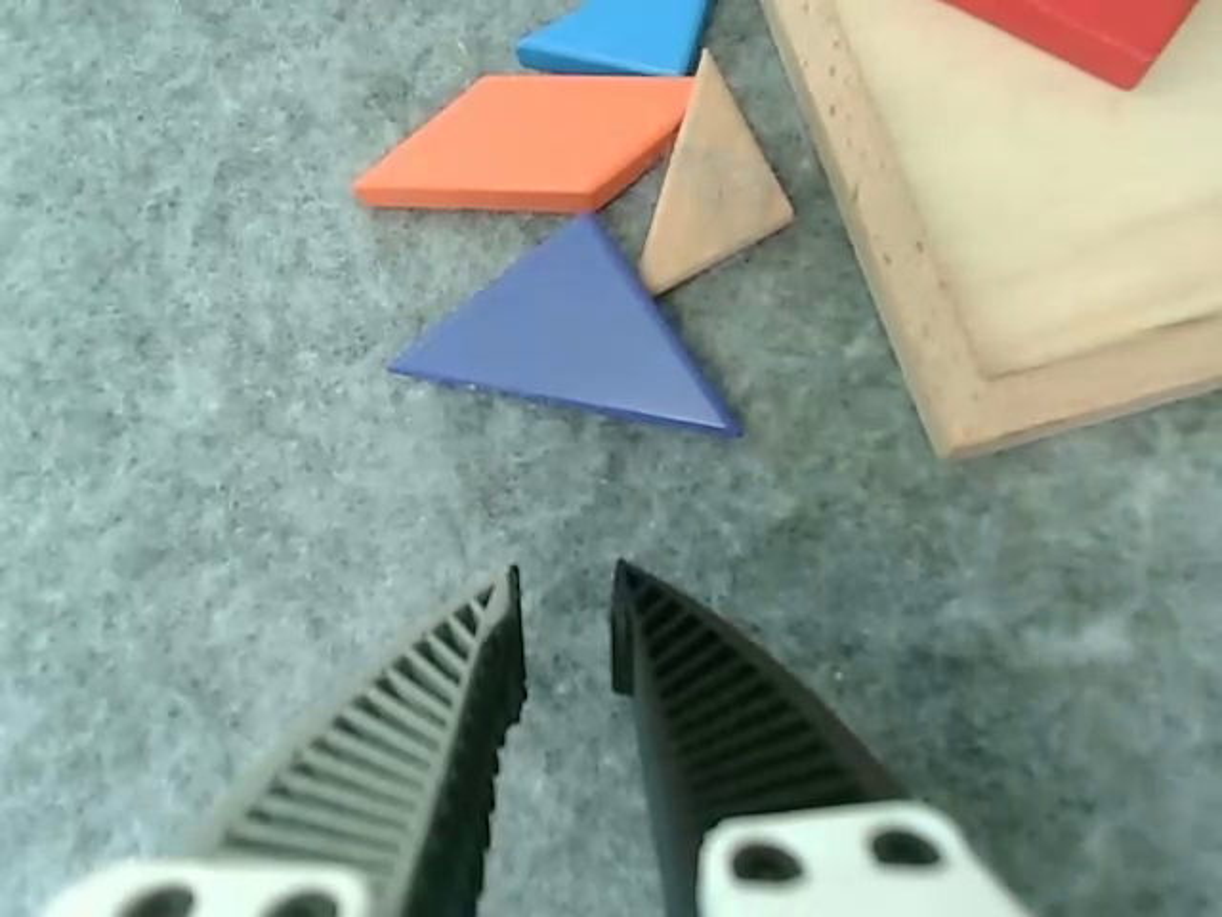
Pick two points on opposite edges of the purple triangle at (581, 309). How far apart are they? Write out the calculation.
Real size ≈ 3.3 cm
Edges: (564, 404), (597, 221)
Size in pixels = √((597 - 564)² + (404 - 221)²) = 186 px
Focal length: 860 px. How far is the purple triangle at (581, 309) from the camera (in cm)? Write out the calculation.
Depth = focal length · real size / size in pixels = 860 · 3.3 / 186 = 15.3 cm
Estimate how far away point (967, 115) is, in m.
0.157
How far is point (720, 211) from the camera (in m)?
0.158
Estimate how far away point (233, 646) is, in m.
0.162
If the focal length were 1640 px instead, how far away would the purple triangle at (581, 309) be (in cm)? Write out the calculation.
Depth = focal length · real size / size in pixels = 1640 · 3.3 / 186 = 29.1 cm
